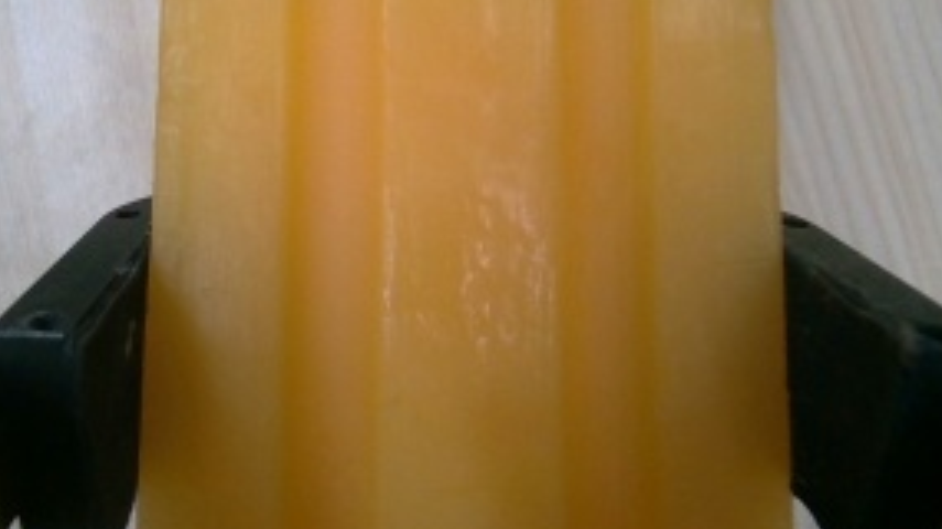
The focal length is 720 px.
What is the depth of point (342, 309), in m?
0.07
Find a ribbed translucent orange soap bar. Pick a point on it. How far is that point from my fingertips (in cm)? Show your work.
Where the fingertips would meet: at (432, 223), depth ≈ 11.2 cm
Ribbed translucent orange soap bar: at (471, 233), depth ≈ 7.3 cm
Forward = object depth - fingertip depth = 7.3 - 11.2 = -3.9 cm
Right of the fingertips ≈ 0.1 cm
Down from the fingertips ≈ -0.1 cm
Distance = sqrt(forward^2 + right^2 + down^2) = sqrt((-3.9)^2 + 0.1^2 + (-0.1)^2) = 3.9 cm
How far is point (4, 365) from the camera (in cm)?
6.3
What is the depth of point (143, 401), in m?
0.07
